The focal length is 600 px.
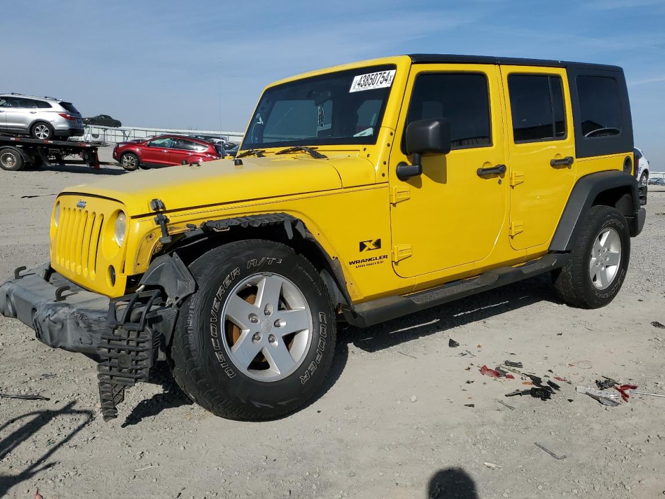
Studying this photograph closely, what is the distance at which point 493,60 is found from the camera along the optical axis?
4.70 m

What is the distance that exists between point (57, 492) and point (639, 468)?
2.80 metres

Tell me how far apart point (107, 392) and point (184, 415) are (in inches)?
26.3

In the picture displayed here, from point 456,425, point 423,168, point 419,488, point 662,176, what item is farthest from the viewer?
point 662,176

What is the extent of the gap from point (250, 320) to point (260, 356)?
28cm

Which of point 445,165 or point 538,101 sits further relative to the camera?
point 538,101

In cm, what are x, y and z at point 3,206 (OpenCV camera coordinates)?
(-619, -81, 1143)

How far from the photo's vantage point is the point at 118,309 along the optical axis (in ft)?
9.90

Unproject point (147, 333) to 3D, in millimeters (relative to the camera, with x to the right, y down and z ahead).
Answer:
(-892, 405, 2908)

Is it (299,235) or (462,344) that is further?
(462,344)

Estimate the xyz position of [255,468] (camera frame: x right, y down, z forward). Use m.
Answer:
(-0.38, 1.09, 2.99)

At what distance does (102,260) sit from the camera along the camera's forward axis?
3.31 meters

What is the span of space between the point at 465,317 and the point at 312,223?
2.36 m

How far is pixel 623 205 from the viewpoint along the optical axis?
592cm

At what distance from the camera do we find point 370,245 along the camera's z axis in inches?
153

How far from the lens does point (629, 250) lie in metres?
5.81

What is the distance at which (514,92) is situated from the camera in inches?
189

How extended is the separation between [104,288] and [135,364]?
0.58m

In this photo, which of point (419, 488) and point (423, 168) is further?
point (423, 168)

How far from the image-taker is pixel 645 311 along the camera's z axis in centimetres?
569

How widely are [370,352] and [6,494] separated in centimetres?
257

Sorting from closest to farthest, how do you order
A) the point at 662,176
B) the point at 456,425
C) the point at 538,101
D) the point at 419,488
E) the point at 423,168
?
the point at 419,488 → the point at 456,425 → the point at 423,168 → the point at 538,101 → the point at 662,176

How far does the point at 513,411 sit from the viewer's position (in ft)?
11.8
